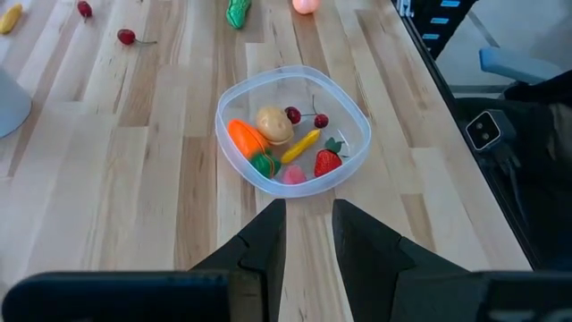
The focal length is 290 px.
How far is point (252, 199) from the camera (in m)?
0.34
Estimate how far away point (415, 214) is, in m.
0.36
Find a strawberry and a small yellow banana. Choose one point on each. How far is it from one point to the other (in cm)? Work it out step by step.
Strawberry: at (328, 160), depth: about 35.0 cm
Small yellow banana: at (298, 148), depth: about 37.5 cm
Difference across the image: about 3.8 cm
Depth difference = 37.5 - 35.0 = 2.5 cm
Distance = sqrt(difference across the image^2 + depth difference^2) = sqrt(3.8^2 + 2.5^2) = 4.5 cm
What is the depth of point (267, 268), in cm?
6.4
